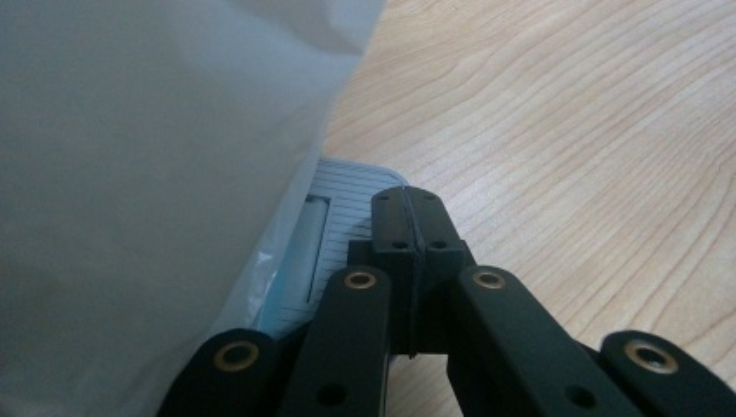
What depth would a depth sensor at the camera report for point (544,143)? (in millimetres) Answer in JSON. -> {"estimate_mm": 152}
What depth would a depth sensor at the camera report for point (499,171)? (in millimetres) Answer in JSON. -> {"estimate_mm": 146}
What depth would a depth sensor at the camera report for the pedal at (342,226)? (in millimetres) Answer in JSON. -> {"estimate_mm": 103}
